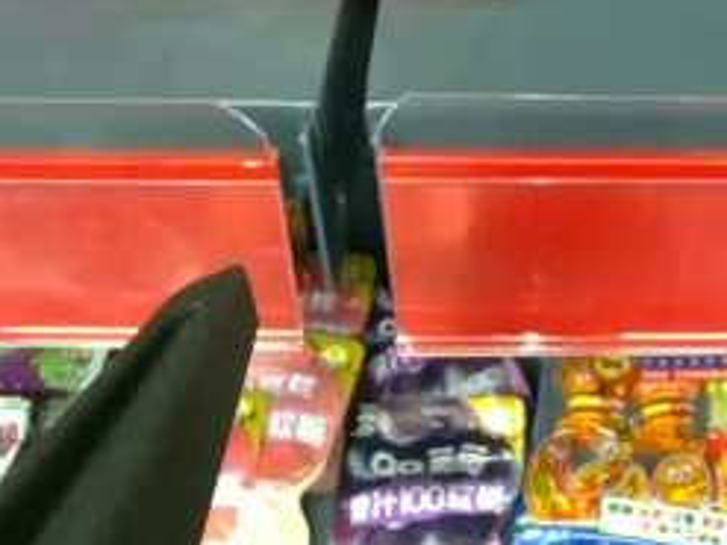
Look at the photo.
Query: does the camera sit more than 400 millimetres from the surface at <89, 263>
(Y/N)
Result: N
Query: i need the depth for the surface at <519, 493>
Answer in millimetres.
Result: 516 millimetres
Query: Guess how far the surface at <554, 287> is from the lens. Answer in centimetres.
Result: 18 centimetres
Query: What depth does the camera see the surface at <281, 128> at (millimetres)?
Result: 182 millimetres
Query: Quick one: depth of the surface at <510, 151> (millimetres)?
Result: 169 millimetres
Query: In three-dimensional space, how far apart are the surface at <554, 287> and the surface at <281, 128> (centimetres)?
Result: 6 centimetres
